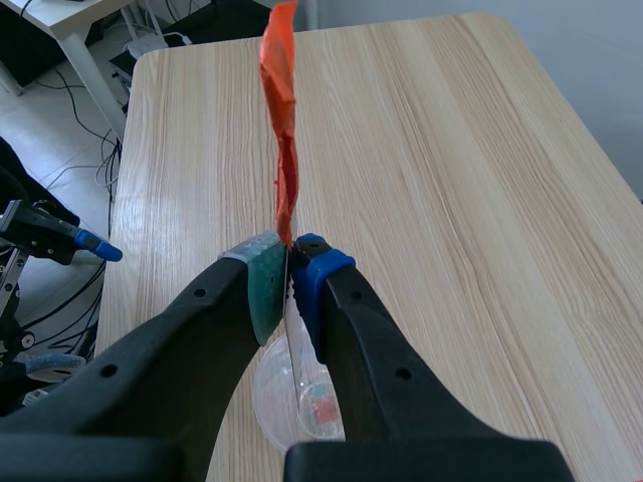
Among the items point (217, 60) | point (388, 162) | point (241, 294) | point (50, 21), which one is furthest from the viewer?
point (50, 21)

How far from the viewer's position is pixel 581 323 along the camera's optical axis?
0.378m

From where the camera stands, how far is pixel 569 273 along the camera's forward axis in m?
0.405

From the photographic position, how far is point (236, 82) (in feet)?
1.855

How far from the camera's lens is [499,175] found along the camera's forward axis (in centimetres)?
47.2

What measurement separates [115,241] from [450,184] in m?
0.390

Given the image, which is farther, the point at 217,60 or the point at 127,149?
the point at 217,60

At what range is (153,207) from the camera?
1.498 ft

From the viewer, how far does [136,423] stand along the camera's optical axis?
6.2cm

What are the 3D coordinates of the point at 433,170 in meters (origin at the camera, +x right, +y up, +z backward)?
(0.128, 0.084, -0.478)

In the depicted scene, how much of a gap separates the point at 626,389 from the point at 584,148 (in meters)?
0.295

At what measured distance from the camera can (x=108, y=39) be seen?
5.656 ft

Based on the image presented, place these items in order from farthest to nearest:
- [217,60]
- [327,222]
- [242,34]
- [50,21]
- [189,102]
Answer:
[242,34] → [50,21] → [217,60] → [189,102] → [327,222]

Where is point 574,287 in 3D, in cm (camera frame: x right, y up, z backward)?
(25.1, -5.0, -39.7)

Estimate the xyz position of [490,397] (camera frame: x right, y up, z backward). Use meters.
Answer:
(0.145, -0.141, -0.346)

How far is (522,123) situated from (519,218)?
0.156m

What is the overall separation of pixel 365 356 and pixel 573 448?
0.357 meters

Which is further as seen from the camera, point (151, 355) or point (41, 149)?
point (41, 149)

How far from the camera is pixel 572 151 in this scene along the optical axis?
48.9 centimetres

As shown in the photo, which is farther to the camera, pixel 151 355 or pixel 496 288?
pixel 496 288

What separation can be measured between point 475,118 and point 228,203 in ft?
1.116

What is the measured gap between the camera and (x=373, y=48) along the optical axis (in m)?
0.602

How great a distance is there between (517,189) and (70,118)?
5.581ft
